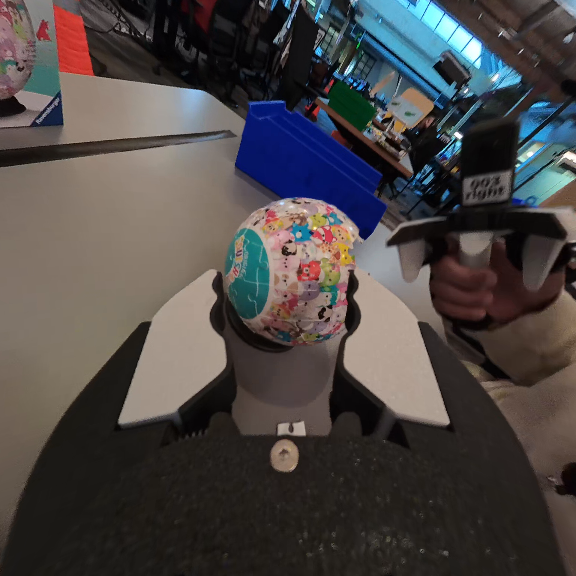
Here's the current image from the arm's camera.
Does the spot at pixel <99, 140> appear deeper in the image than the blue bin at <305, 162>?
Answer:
Nope.
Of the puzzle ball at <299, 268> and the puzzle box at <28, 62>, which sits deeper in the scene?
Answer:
Seen from the camera, of the puzzle ball at <299, 268> and the puzzle box at <28, 62> the further one is the puzzle box.
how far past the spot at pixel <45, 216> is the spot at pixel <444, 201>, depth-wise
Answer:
The front-to-back separation from the spot at pixel <45, 216> back to the spot at pixel <444, 201> is 160.4 in.
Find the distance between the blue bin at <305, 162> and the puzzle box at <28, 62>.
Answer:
Measured in 3D, the distance from the blue bin at <305, 162> to the puzzle box at <28, 62> is 12.9 in.
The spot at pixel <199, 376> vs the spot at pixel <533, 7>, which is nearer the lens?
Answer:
Of the spot at pixel <199, 376> and the spot at pixel <533, 7>, the one in front from the camera's view is the spot at pixel <199, 376>.
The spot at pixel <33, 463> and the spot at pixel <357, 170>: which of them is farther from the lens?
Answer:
Comparing the spot at pixel <33, 463> with the spot at pixel <357, 170>, the object at greater depth is the spot at pixel <357, 170>.
